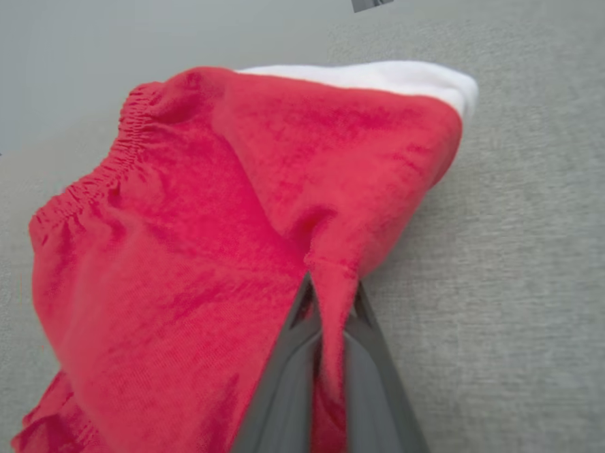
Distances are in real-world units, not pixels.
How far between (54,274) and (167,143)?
0.067 meters

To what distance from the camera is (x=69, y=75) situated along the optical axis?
28.08 inches

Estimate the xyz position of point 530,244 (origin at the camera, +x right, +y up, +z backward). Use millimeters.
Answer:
(75, -6, -105)

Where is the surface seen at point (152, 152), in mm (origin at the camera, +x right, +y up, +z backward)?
(-60, 30, -142)

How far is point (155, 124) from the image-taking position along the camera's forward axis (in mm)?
142

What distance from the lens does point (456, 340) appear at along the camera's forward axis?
9.7cm

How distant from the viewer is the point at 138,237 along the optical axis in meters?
0.127

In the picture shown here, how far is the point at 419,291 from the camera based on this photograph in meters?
0.110

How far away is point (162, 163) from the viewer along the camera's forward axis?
0.140 m

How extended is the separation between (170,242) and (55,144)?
0.347 meters

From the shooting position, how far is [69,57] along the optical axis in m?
0.683

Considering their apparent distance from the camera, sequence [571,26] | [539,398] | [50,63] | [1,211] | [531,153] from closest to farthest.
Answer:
[539,398] < [531,153] < [571,26] < [1,211] < [50,63]

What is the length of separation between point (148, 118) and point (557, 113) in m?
0.168

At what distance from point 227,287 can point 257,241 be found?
19mm

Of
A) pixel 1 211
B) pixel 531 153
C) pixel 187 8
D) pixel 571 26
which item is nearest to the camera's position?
pixel 531 153

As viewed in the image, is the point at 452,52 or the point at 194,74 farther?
the point at 452,52

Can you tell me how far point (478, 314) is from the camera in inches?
3.89

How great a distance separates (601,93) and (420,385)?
0.464 feet

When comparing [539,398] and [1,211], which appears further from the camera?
[1,211]

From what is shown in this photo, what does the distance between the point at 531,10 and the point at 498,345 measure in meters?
0.207

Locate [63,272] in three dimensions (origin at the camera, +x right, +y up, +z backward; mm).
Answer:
(-94, -18, -136)

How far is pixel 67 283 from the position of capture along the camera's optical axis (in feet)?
0.437

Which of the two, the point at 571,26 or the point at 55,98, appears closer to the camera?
the point at 571,26
